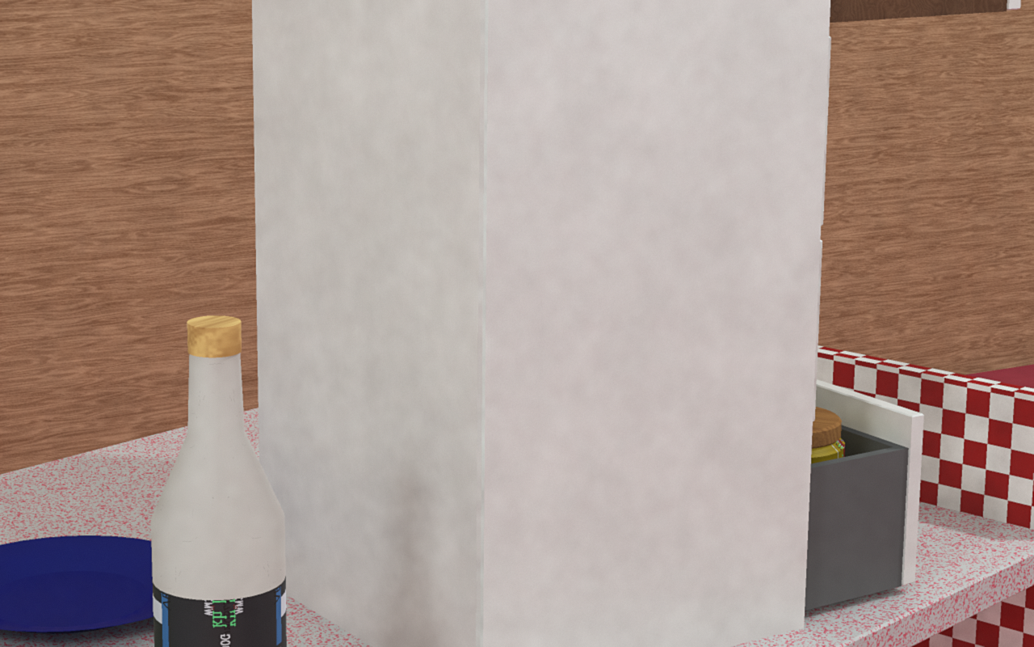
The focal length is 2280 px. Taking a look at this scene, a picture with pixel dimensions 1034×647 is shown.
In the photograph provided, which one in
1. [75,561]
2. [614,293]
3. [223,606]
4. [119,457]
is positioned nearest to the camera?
[223,606]

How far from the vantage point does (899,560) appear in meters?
1.722

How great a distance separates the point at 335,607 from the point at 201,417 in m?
0.411

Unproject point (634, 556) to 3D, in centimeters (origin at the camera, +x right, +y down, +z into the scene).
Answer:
(8.0, 15.9, 155.5)

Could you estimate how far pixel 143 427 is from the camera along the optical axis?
4346mm

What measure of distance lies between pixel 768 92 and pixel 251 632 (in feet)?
1.725

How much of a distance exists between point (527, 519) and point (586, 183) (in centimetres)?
22.4

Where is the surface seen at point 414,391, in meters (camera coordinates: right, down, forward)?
(-0.068, 0.046, 1.523)

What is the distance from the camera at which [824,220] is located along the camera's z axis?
507.6 centimetres

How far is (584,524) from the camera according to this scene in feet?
5.002

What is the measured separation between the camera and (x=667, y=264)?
152.1cm

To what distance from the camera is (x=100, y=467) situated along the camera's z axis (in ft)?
6.647

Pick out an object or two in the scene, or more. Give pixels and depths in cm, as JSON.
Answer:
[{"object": "plate", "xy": [74, 583], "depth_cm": 172.3}]

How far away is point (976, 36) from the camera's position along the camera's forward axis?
5.189 metres

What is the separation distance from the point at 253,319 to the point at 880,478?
283.6cm

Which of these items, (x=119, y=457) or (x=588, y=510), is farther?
(x=119, y=457)

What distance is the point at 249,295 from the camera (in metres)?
4.401

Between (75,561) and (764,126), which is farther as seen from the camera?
(75,561)
